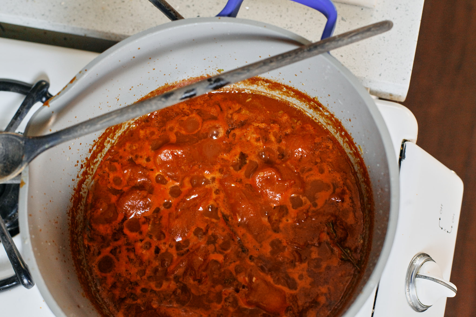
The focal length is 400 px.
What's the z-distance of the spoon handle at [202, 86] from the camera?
27.2 centimeters

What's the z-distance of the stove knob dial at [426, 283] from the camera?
34.9 centimeters

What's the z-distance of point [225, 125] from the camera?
39.0 centimeters

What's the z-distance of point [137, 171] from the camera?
37.7 centimeters

